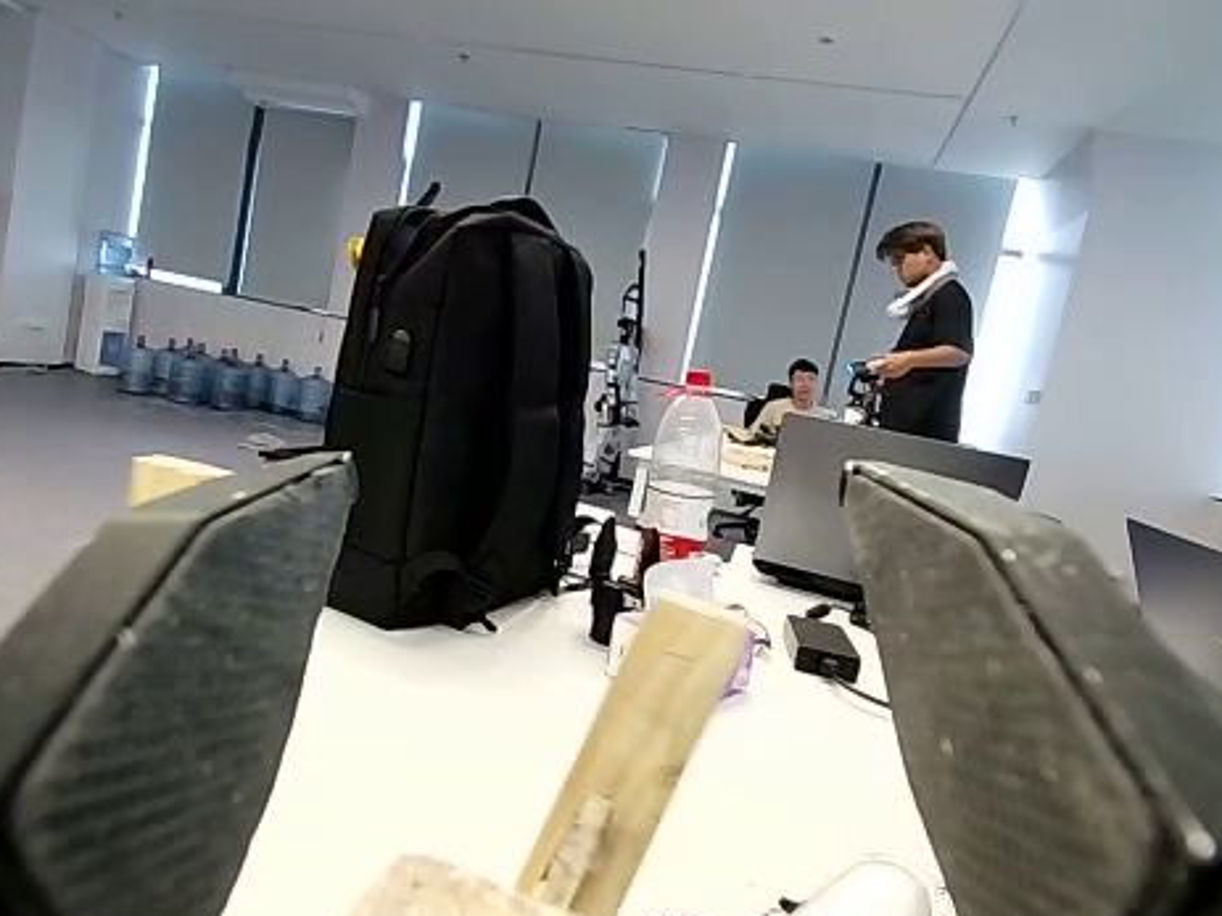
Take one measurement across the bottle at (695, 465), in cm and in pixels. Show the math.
Physical size ≈ 7.8 cm
Edges: (654, 460), (719, 469)
Size in the image = √((719 - 654)² + (469 - 460)²) = 66 px
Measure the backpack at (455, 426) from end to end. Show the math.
Physical size ≈ 41.4 cm
Edges: (438, 623), (474, 208)
Size in the image = √((474 - 438)² + (623 - 208)²) = 417 px
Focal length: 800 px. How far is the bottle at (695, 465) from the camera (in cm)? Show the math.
Depth = focal length × physical size / size in the image = 800 × 7.8 / 66 = 94.5 cm
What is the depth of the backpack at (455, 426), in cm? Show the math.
Depth = focal length × physical size / size in the image = 800 × 41.4 / 417 = 79.4 cm
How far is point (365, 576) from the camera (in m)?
0.778
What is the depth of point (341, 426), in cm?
78.0
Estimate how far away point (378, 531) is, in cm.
76.6
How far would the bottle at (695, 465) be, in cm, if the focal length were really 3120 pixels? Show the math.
Depth = focal length × physical size / size in the image = 3120 × 7.8 / 66 = 368.7 cm
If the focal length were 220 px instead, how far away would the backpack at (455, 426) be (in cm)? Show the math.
Depth = focal length × physical size / size in the image = 220 × 41.4 / 417 = 21.8 cm
